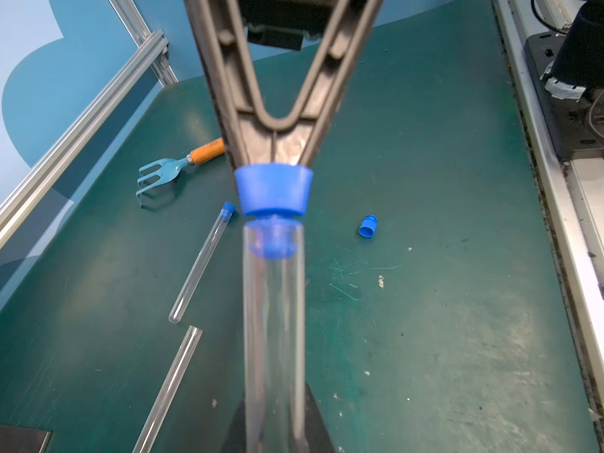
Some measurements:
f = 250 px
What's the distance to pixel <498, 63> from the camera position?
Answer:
14.7 inches.
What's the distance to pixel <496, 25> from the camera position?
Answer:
16.6 inches.
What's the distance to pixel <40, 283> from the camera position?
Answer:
13.8 inches.
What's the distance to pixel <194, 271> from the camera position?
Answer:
11.6 inches.
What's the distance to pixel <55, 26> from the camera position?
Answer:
16.9 inches.
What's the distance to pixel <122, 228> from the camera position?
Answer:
14.7 inches.
